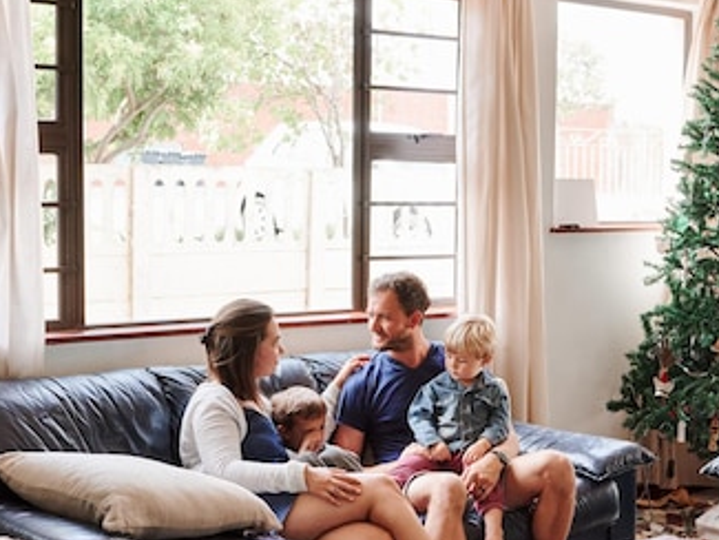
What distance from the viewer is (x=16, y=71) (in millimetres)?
4359

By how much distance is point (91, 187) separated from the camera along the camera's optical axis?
5.05 meters

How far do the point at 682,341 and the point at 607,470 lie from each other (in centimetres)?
156

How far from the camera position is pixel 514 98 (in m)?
5.66

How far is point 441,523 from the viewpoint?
405 centimetres

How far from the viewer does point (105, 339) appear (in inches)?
188

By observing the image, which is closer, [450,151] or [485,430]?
[485,430]

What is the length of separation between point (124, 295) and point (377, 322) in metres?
1.14

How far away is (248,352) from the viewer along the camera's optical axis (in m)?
4.13

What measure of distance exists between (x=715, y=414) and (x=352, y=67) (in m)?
2.05

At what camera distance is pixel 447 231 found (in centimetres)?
587

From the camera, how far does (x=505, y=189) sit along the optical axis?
5656 millimetres

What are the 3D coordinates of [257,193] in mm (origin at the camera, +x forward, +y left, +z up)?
(5654, 407, 305)

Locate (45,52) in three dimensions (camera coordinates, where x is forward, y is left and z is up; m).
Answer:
(4.70, 1.04, 0.72)

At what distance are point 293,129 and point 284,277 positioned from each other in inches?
29.0

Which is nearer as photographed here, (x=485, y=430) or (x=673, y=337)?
(x=485, y=430)

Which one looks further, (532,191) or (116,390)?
(532,191)

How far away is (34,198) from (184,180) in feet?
3.61

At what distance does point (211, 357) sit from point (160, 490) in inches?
24.1

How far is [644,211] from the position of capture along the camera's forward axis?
6.67 metres

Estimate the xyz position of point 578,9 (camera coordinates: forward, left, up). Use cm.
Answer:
(639, -99, 117)
